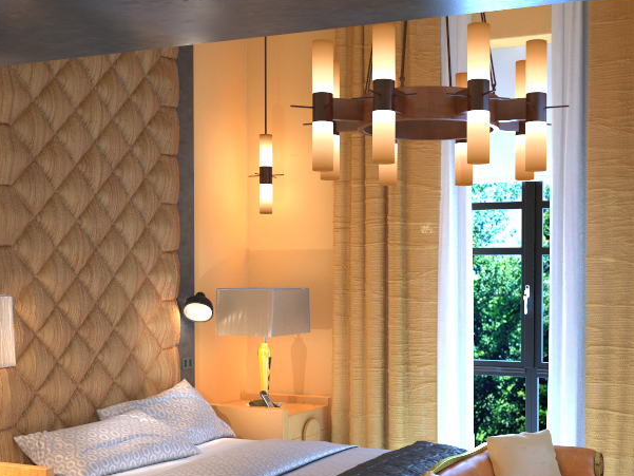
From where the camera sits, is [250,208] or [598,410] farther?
[250,208]

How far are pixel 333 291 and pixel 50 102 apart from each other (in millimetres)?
2159

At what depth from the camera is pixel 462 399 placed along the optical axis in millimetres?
5836

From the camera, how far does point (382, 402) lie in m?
5.98

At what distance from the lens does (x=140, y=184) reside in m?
5.60

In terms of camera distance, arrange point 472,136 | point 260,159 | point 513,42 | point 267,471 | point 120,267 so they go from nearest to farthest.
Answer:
point 472,136 < point 267,471 < point 120,267 < point 513,42 < point 260,159

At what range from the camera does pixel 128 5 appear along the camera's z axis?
2.14 m

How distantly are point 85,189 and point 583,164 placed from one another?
9.39ft

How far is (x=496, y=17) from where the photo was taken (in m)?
5.91

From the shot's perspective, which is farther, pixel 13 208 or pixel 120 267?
pixel 120 267

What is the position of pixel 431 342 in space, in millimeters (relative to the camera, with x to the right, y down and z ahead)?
(729, 662, 5875)

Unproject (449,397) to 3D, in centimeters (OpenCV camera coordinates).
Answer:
(84, 100, 580)

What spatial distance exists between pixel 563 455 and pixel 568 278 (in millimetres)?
1185

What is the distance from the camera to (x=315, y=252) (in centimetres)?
646

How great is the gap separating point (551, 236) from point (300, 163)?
187cm

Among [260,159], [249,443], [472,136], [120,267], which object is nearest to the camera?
[472,136]

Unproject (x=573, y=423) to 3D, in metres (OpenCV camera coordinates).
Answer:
(1.53, 1.10, 5.42)

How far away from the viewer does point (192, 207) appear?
6063mm

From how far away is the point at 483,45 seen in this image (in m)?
3.59

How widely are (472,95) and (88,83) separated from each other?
2.43 metres

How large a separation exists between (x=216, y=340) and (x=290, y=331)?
2.08 feet

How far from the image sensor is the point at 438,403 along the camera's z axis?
19.1 feet

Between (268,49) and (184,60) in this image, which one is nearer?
(184,60)
